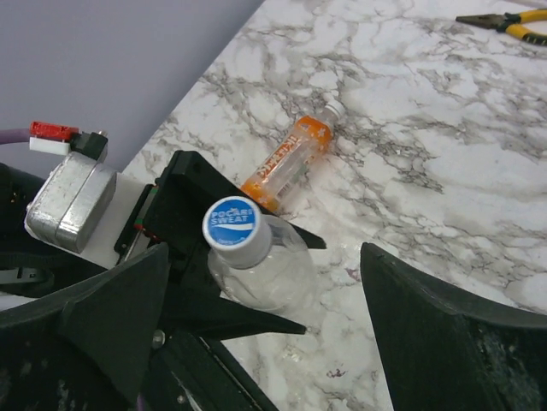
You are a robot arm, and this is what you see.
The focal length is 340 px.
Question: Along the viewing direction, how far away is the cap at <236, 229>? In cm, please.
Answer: 16.1 cm

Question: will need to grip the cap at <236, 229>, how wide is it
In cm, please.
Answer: 3.9 cm

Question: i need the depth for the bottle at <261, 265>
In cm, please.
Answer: 18.5 cm

